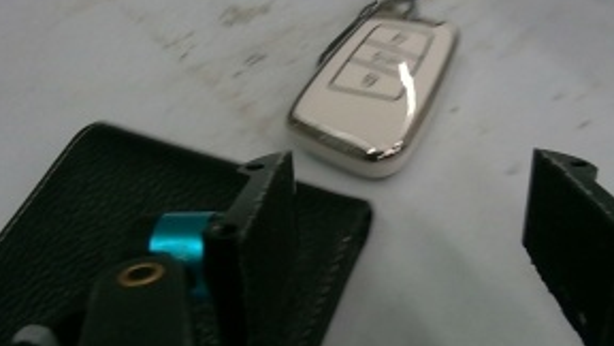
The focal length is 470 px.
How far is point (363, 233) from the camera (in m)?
0.139
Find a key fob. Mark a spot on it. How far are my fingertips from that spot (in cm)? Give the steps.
Where the fingertips would meet: at (411, 238), depth ≈ 11.2 cm
Key fob: at (363, 101), depth ≈ 14.4 cm
Ahead = object depth − fingertip depth = 14.4 − 11.2 = 3.2 cm
Right of the fingertips ≈ -1.2 cm
Down from the fingertips ≈ -4.1 cm
Total distance = √(ahead² + right² + down²) = √(3.2² + (-1.2)² + (-4.1)²) = 5.3 cm
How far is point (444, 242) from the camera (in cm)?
14.0
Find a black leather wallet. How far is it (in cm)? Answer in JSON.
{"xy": [122, 178], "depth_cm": 14.6}
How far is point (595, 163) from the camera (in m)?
0.150
